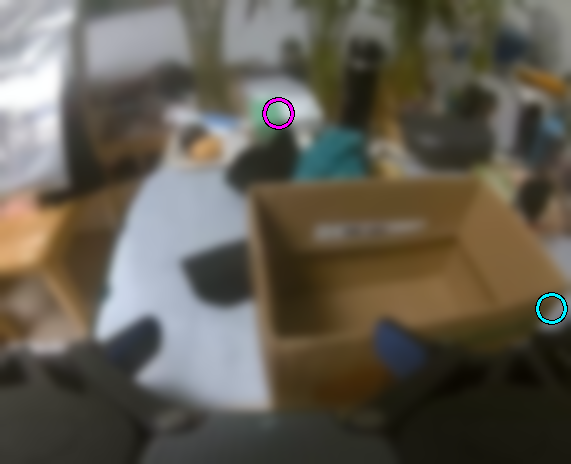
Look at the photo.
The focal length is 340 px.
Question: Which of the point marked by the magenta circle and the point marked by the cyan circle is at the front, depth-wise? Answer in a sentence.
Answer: The point marked by the cyan circle sits closer.

